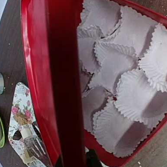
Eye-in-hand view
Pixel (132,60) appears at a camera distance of 18 centimeters.
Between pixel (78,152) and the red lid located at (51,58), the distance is 4 centimeters.
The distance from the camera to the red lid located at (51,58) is 4 centimeters.
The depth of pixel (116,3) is 18 centimeters.
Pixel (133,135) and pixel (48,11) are 20 centimeters apart.
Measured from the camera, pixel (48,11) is 4 centimeters away.
